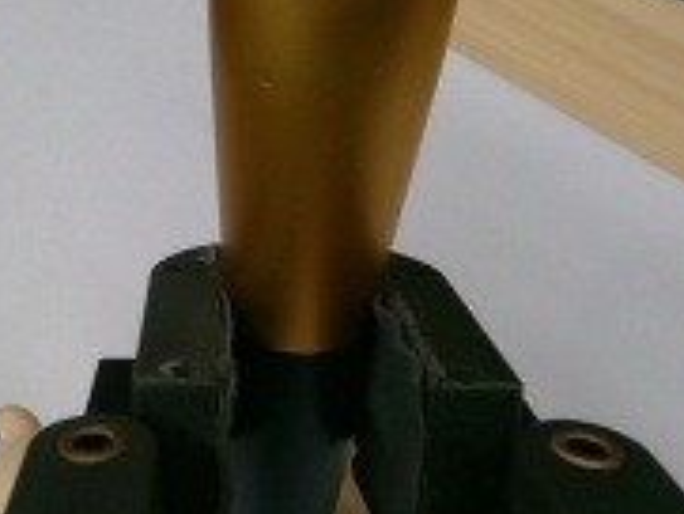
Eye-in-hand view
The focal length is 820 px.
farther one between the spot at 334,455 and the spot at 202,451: the spot at 334,455
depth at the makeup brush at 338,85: 71 mm
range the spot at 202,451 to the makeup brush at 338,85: 35 mm
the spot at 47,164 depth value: 288 mm
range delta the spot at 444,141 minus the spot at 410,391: 212 mm
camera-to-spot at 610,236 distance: 271 mm
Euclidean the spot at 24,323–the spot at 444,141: 155 mm
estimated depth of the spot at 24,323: 253 mm
